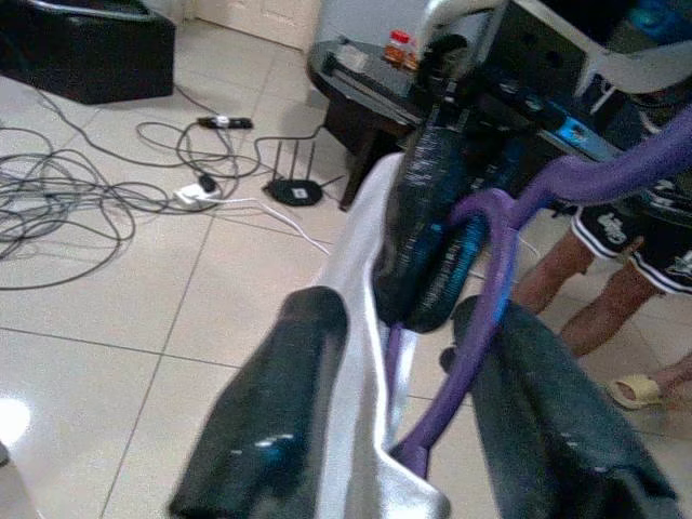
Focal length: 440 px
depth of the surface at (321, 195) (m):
1.625
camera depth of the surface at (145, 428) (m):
0.882
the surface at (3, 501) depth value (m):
0.743
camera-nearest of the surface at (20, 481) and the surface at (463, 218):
surface at (463, 218)
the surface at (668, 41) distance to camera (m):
0.132
